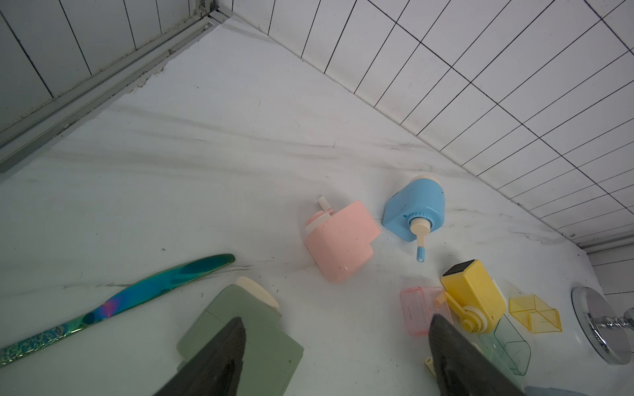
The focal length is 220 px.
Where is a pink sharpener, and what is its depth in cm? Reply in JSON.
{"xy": [340, 234], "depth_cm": 24.8}
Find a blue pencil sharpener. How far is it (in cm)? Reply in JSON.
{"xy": [414, 209], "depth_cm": 29.9}
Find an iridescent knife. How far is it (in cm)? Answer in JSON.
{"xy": [175, 277], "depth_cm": 20.4}
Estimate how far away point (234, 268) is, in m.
0.23
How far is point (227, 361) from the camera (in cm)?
8.1
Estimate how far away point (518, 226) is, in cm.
57.2
